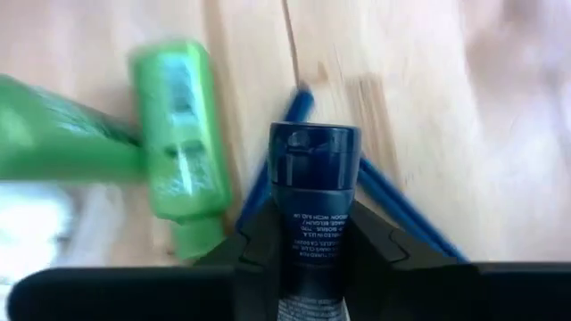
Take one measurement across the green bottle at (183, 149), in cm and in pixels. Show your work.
True span ≈ 3.3 cm
Edge pixels: (146, 155), (220, 144)
Apparent span = √((220 − 146)² + (155 − 144)²) = 75 px
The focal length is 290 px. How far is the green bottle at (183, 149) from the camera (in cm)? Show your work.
Depth = focal length × true span ÷ apparent span = 290 × 3.3 ÷ 75 = 12.8 cm
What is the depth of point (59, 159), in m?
0.091
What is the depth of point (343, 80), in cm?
14.9
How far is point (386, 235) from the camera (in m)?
0.073
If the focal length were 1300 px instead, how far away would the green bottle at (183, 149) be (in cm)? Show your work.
Depth = focal length × true span ÷ apparent span = 1300 × 3.3 ÷ 75 = 57.2 cm
